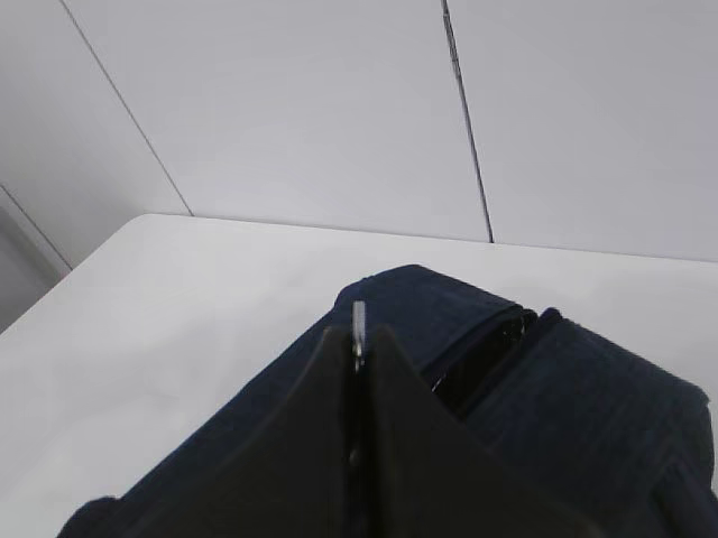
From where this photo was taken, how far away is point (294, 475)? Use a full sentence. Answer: The distance from the camera to point (294, 475) is 3 inches.
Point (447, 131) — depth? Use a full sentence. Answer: Measured from the camera, point (447, 131) is 17 inches away.
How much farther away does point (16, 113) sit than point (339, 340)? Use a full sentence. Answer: The offset in depth of point (16, 113) relative to point (339, 340) is 26 inches.
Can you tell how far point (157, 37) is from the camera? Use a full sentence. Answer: Looking through the camera, point (157, 37) is about 21 inches away.
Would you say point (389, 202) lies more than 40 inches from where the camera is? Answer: No.
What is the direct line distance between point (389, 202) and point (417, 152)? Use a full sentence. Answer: A string stretched from point (389, 202) to point (417, 152) would measure 3 inches.
